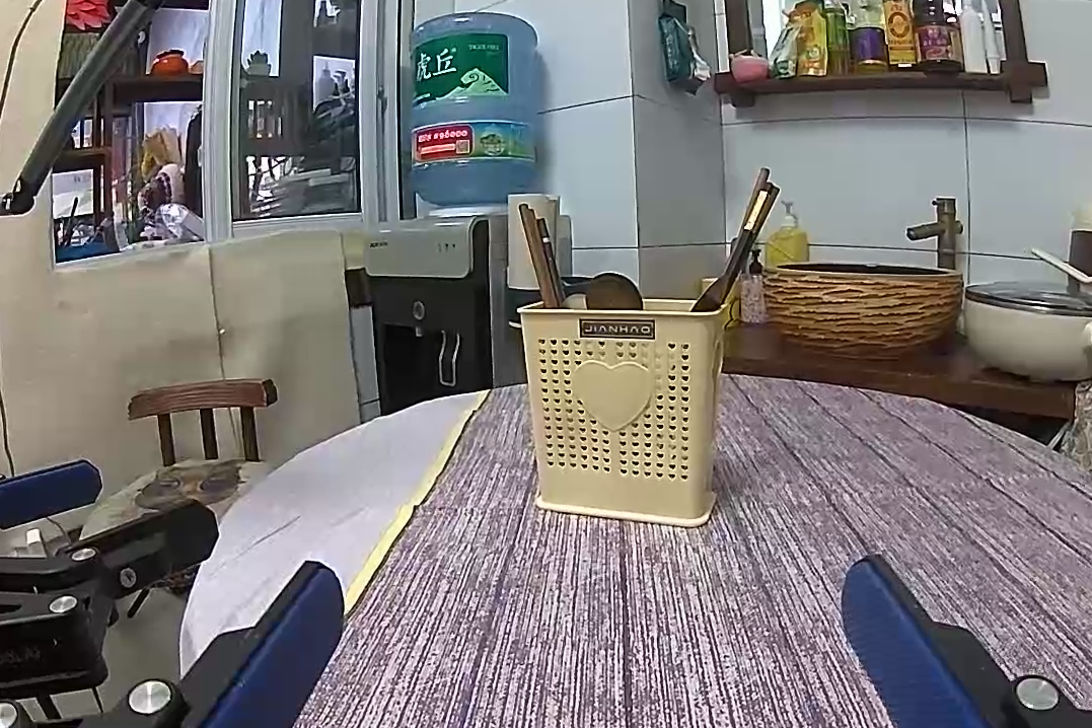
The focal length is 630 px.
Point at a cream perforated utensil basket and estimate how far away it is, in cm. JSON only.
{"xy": [621, 385], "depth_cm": 42.4}
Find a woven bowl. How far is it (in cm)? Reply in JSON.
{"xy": [846, 308], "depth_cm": 92.5}
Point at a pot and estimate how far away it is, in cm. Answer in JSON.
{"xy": [1026, 331], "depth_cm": 72.7}
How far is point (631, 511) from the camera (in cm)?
44.9
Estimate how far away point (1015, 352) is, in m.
0.754
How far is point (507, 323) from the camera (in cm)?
110.6
